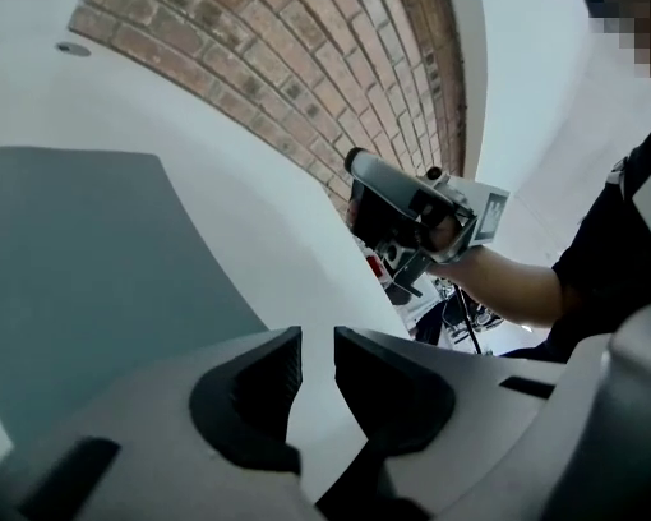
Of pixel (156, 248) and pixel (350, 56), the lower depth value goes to pixel (156, 248).
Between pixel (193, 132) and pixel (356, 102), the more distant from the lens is pixel (356, 102).
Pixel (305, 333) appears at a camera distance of 19.6 cm.
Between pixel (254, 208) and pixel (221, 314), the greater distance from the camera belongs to pixel (254, 208).
